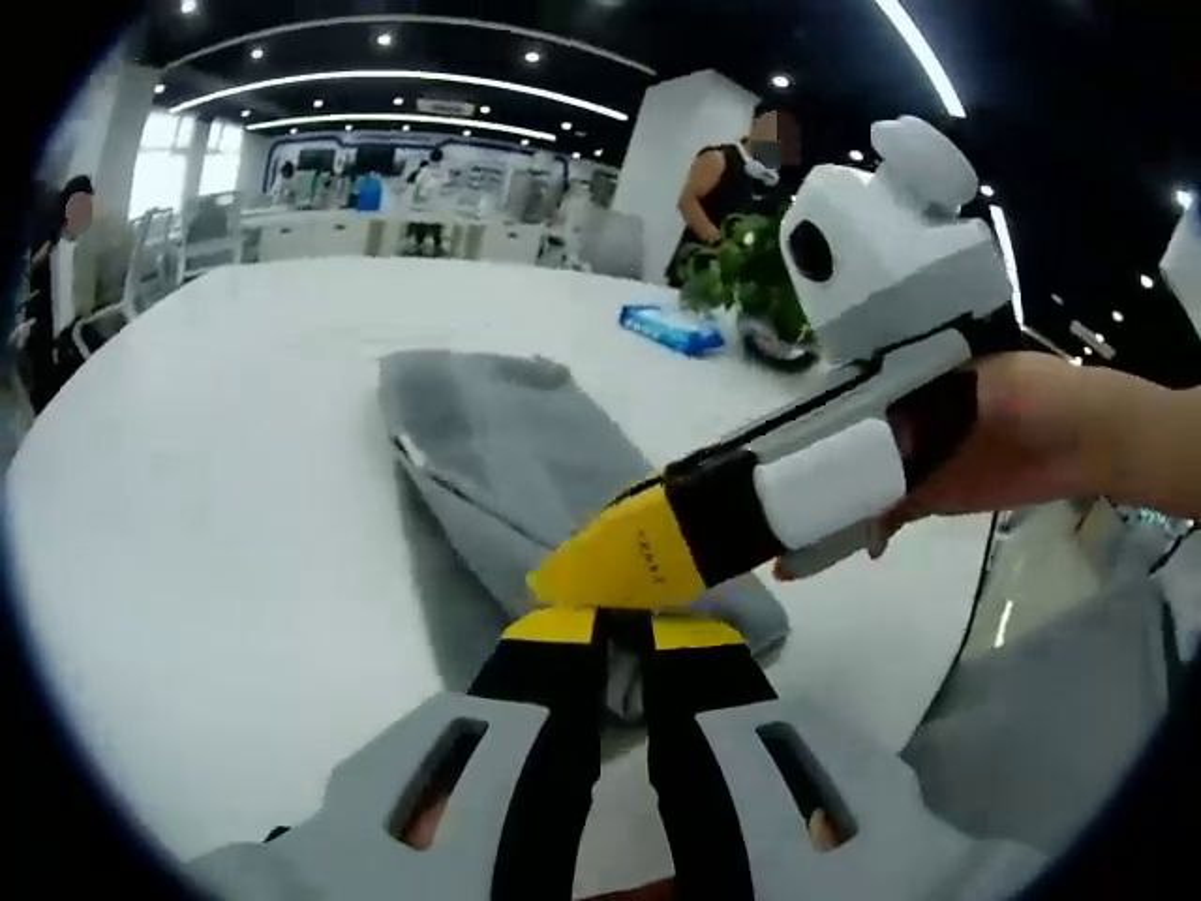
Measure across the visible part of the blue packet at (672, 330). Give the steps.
True size ≈ 18.1 cm
Opposite edges: (622, 312), (721, 348)
Apparent size = √((721 - 622)² + (348 - 312)²) = 105 px
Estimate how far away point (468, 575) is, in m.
0.187
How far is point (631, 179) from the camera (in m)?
3.281
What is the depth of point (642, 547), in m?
0.095
